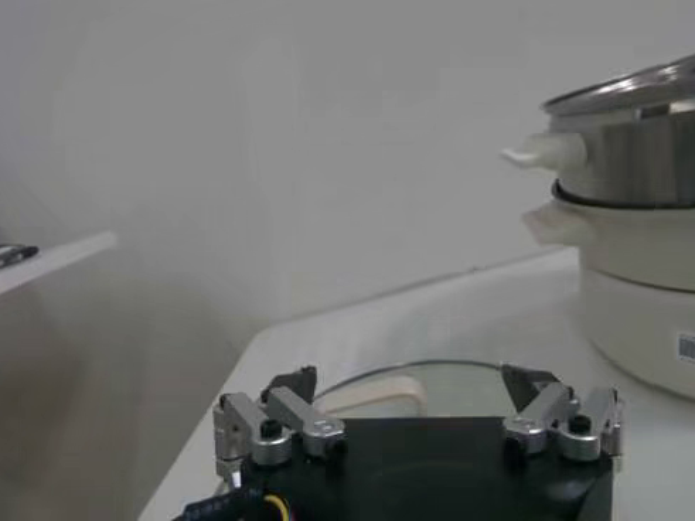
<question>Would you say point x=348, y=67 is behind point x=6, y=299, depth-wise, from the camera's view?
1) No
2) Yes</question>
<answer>1</answer>
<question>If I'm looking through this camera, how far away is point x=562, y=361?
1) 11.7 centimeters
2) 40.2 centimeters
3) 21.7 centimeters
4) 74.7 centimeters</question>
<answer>2</answer>
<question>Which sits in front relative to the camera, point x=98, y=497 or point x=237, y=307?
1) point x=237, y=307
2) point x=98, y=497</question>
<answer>1</answer>
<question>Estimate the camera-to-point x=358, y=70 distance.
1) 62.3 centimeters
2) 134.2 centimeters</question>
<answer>1</answer>
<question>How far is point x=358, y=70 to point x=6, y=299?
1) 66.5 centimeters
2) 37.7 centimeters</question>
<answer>1</answer>
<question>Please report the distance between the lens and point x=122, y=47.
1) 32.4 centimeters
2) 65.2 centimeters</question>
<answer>2</answer>
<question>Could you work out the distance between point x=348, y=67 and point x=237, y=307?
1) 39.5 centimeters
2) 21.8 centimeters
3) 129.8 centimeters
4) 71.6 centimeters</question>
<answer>1</answer>
